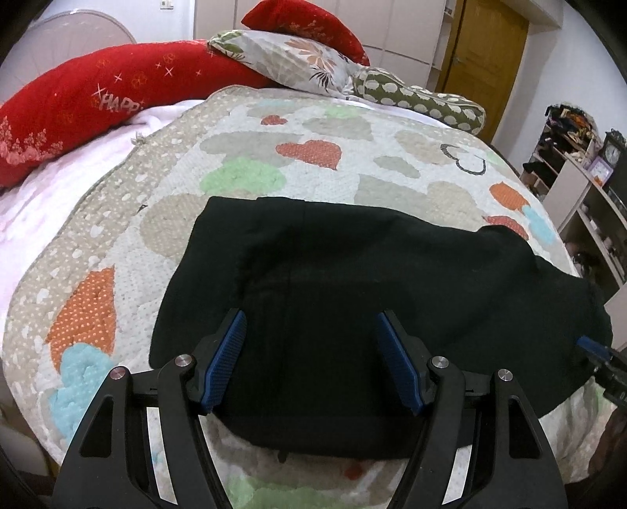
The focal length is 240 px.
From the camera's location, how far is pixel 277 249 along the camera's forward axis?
15.0 cm

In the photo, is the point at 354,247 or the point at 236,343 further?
the point at 354,247

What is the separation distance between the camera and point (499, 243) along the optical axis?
7.01 inches

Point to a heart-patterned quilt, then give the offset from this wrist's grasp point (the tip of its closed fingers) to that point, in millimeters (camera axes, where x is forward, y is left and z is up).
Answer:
[242,129], offset (208, 108, 238)

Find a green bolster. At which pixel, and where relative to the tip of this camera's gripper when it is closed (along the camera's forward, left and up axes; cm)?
(422, 101), offset (39.5, -31.7, 47.3)

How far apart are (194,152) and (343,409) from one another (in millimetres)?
335

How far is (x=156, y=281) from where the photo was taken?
6.10 inches

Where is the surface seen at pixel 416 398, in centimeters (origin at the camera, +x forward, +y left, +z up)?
(6.2, -3.4, -4.5)

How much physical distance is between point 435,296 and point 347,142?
28.2 cm

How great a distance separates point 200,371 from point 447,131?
2.266 ft

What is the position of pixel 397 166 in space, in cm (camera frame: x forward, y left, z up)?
(30.9, -12.2, 12.7)

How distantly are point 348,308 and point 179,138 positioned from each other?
351 mm

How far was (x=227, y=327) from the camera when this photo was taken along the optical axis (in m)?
0.10

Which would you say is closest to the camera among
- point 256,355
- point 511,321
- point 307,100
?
point 256,355

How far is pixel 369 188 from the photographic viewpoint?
26.0 centimetres

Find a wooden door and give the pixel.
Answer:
(486, 51)

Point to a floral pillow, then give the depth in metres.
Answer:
[290, 58], 0.467 metres

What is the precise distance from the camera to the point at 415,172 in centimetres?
30.7

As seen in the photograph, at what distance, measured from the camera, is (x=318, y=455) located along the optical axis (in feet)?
0.31

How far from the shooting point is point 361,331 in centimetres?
13.1

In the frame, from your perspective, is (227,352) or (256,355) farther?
(256,355)
